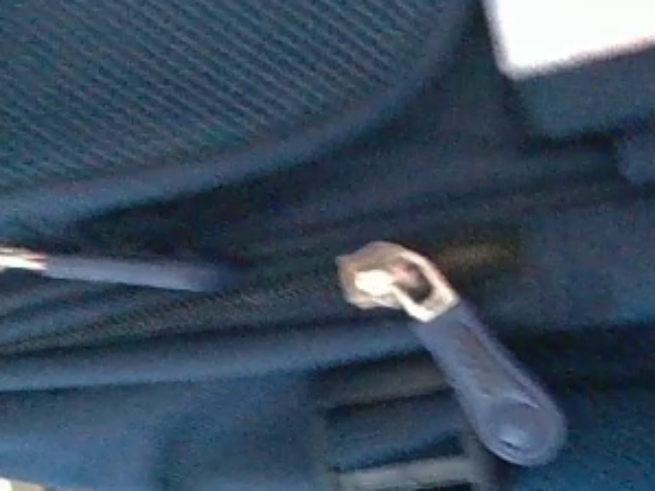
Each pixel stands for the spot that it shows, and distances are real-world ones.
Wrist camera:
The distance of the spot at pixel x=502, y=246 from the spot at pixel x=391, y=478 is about 4.5 cm.
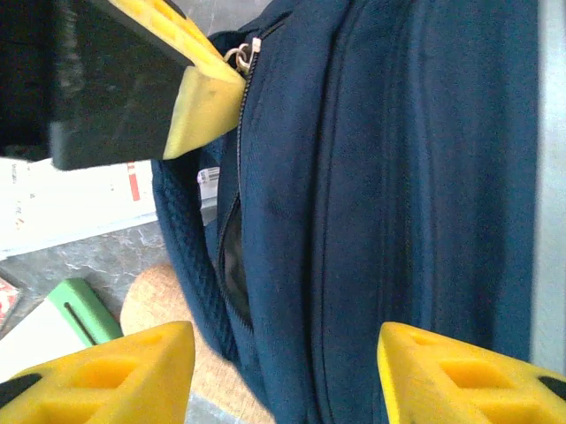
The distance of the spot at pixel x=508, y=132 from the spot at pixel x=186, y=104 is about 11.7 cm.
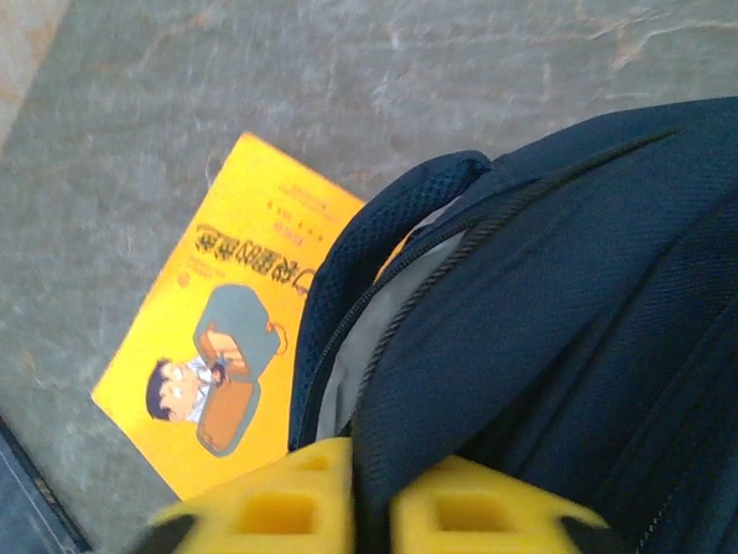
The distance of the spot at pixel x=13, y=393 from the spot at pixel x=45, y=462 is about 7.3 cm.
